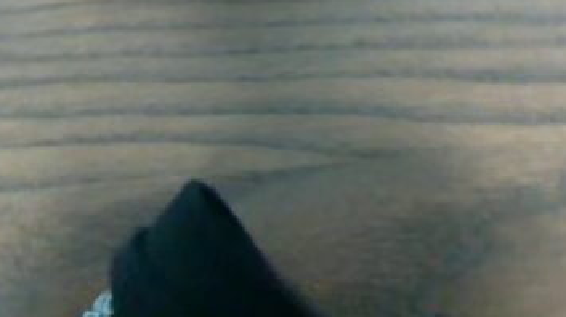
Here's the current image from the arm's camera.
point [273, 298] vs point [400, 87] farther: point [400, 87]
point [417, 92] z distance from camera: 0.121 metres
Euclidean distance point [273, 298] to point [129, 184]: 0.041 metres
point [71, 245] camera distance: 0.110 metres
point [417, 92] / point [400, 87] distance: 0.004 metres
